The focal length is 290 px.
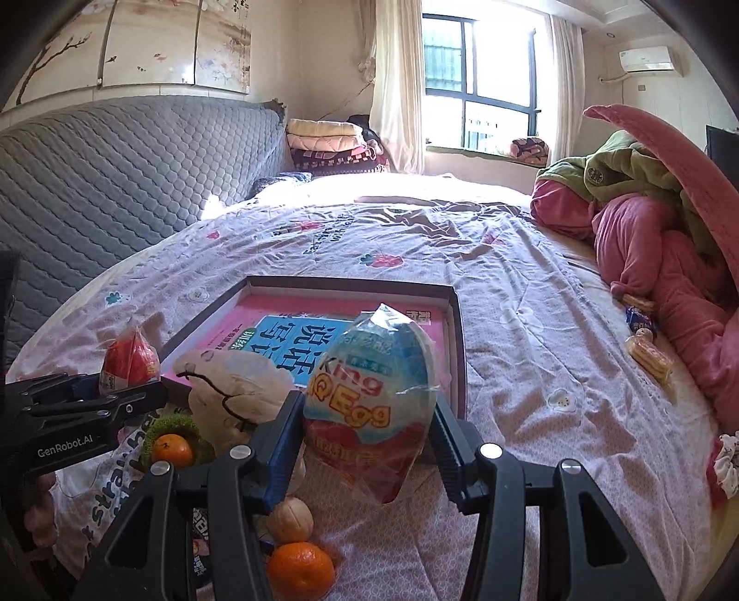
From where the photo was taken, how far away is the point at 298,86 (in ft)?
6.21

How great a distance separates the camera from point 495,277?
435mm

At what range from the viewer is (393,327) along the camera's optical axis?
0.339 ft

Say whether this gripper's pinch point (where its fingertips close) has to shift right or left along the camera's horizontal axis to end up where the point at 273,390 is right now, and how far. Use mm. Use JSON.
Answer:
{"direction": "left", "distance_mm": 54}

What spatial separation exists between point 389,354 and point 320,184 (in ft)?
4.27

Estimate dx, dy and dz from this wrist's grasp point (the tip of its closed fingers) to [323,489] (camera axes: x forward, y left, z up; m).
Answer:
(0.041, 0.031, -0.078)

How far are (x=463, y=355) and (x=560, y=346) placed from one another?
0.558 ft

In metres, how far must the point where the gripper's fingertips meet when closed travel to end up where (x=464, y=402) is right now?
0.09

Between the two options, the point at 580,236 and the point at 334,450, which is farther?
the point at 580,236

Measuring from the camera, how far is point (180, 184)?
0.78m

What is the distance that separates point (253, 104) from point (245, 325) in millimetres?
1758

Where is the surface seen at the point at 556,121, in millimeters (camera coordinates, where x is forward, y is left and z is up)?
(1760, -1848, 1969)

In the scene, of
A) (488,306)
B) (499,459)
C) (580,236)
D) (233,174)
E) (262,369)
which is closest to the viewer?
(499,459)

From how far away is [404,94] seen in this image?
1.92 meters

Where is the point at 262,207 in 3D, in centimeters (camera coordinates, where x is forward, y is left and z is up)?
(81.9, 33.7, 37.4)

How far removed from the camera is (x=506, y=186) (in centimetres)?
237.9

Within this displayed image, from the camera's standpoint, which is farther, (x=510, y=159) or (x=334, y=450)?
(x=510, y=159)

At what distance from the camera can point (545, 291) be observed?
0.40 metres

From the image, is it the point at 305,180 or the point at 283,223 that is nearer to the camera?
the point at 283,223

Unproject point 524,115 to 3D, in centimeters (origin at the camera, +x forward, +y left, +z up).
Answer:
(234.9, -191.9, 253.7)

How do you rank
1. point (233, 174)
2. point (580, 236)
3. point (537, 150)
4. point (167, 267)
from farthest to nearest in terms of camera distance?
1. point (537, 150)
2. point (233, 174)
3. point (580, 236)
4. point (167, 267)

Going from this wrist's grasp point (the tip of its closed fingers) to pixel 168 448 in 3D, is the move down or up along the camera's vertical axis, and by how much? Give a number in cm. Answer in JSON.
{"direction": "down", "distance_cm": 5.7}

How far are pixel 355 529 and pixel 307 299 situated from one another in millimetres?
302

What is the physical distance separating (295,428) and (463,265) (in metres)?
0.46

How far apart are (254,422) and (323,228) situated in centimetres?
55.1

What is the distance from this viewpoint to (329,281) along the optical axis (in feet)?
1.26

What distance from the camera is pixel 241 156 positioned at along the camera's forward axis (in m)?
1.12
